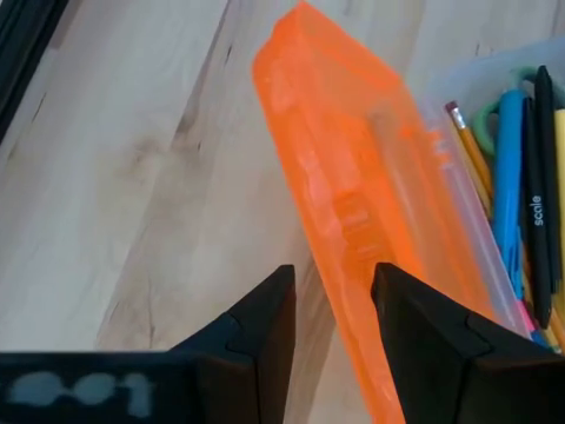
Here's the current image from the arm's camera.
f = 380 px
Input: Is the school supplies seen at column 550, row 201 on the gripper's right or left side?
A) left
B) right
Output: B)
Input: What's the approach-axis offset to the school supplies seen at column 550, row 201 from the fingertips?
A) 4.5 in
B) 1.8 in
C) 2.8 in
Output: A)
